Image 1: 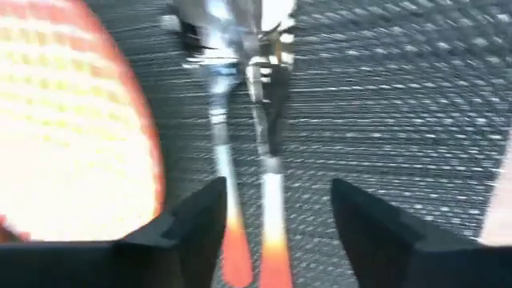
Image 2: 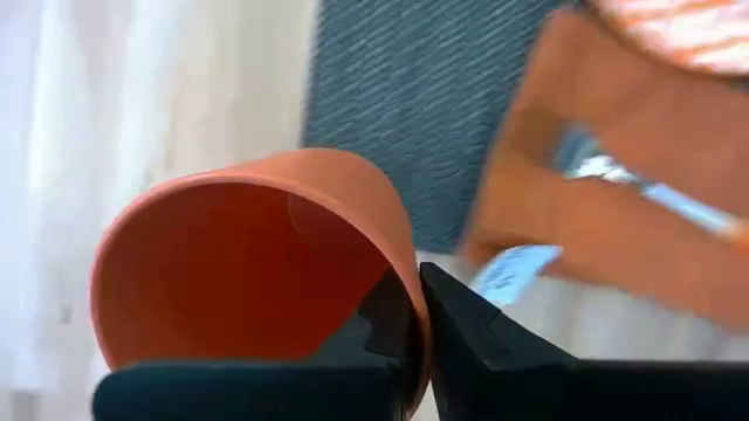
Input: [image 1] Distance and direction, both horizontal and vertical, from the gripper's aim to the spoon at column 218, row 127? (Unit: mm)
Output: Approximately 33 mm to the left and 13 mm up.
